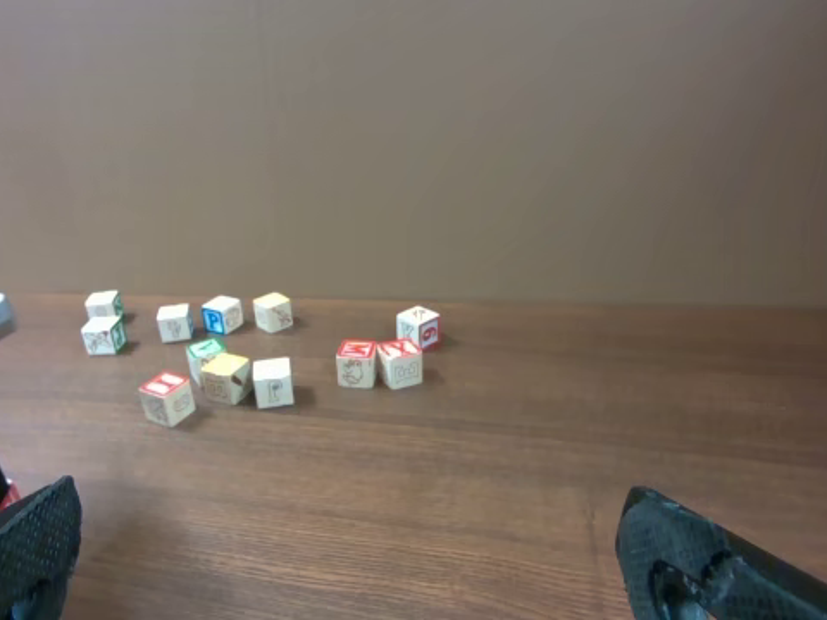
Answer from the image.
Does the cream cube at (273, 378) need to be pushed right or left to be horizontally centred in the photo? -> Right
Would the gripper's fingertips be past the cream cube at (273, 378) after a 14 centimeters push forward? Yes or no? -> No
Which sideways move, left or right, gets the gripper away from the red-faced cube at (166, 390)? -> Right
If the camera-carrying gripper advances 13 centimeters, do the fingertips stop short of the point even with the red-faced cube at (166, 390)? Yes or no? -> Yes
